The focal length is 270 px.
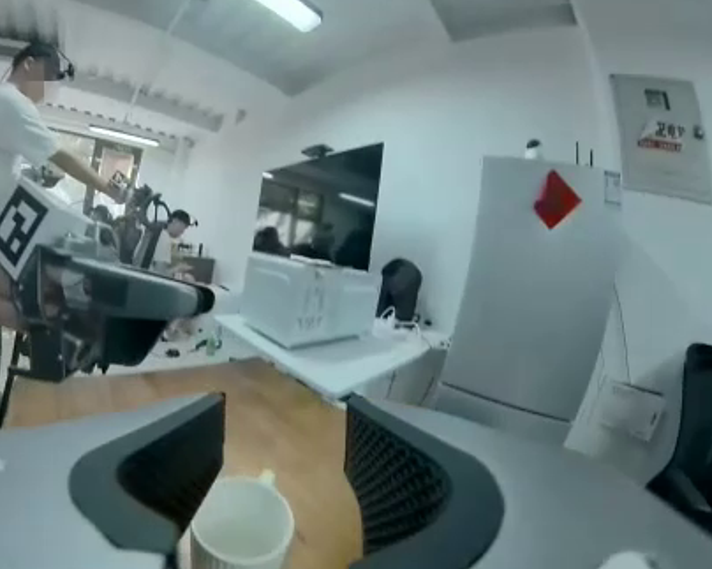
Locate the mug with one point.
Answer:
(238, 536)

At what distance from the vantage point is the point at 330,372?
2.285 ft

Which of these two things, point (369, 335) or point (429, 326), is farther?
point (429, 326)

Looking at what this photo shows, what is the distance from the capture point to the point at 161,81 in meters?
2.168

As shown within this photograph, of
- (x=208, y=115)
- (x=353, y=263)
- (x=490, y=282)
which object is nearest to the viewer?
(x=490, y=282)

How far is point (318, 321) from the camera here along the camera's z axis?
2.739ft

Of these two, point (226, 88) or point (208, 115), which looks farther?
point (208, 115)

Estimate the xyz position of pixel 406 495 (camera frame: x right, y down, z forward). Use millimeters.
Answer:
(18, 61, 69)

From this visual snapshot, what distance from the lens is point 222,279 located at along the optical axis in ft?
10.334

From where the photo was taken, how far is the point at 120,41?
4.420ft

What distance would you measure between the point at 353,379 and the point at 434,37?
215.2cm

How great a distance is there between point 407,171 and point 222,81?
8.304ft

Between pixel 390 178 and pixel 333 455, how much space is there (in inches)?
65.20

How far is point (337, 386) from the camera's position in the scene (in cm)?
63.0

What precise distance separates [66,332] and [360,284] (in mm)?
868

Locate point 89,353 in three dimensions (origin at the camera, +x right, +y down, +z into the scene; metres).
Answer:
(-0.219, 0.065, 0.150)

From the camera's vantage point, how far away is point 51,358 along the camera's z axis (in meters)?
0.118

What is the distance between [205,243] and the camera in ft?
11.418
